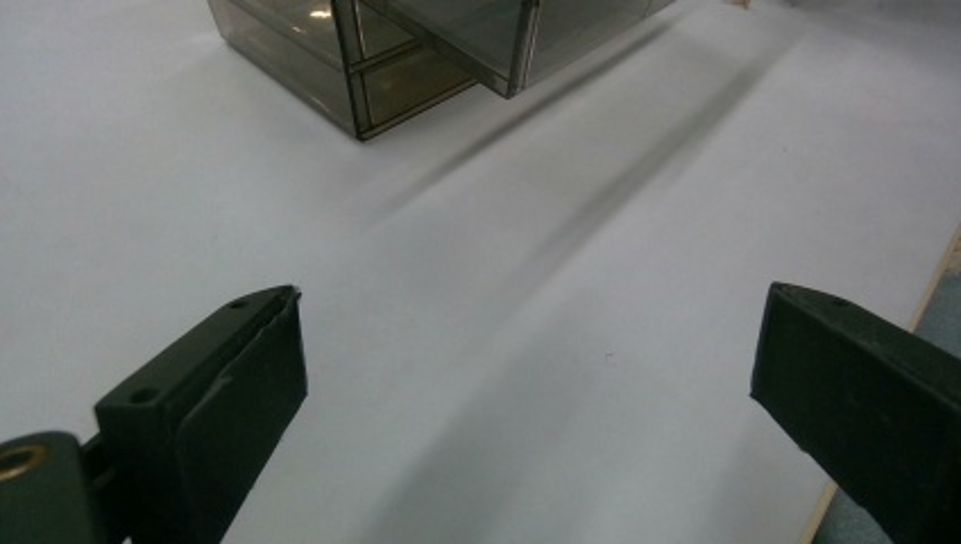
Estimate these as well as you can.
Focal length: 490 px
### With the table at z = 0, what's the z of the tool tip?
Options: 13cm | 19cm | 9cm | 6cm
6cm

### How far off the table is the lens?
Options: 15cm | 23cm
15cm

